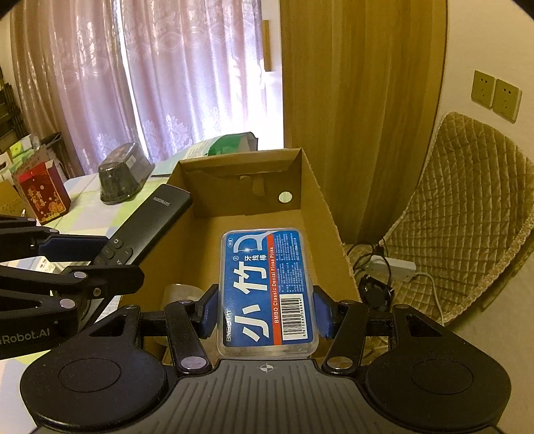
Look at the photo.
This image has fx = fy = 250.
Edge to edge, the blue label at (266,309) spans 1.7 inches.
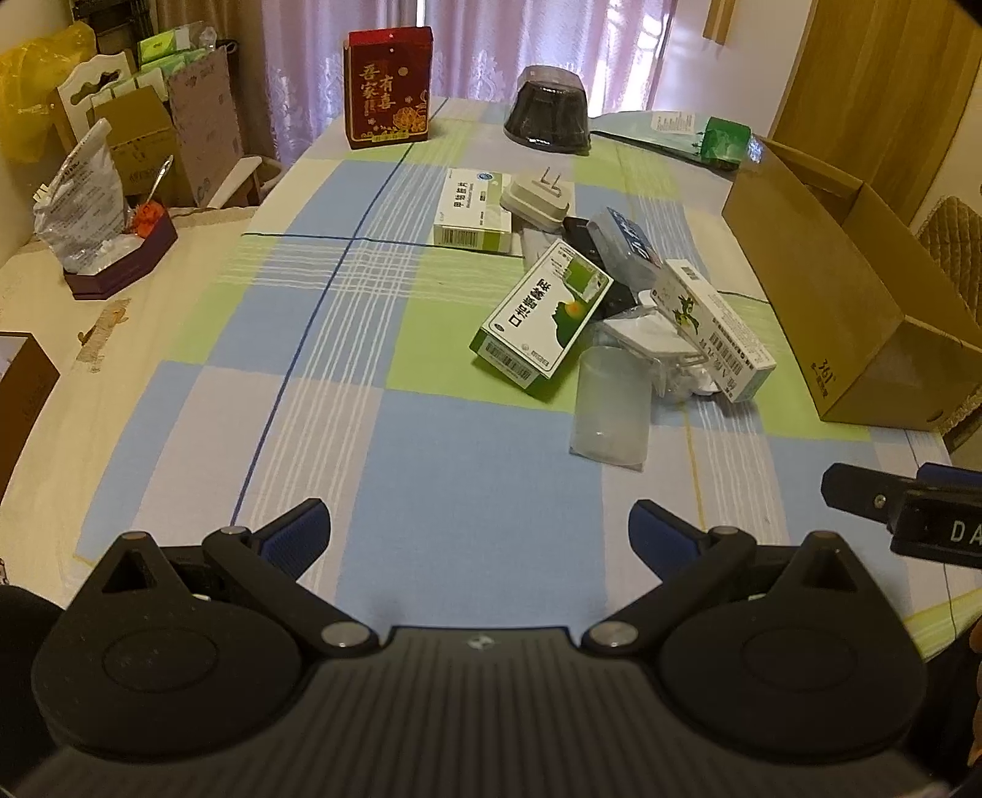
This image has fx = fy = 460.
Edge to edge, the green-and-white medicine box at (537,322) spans 2.2 inches.
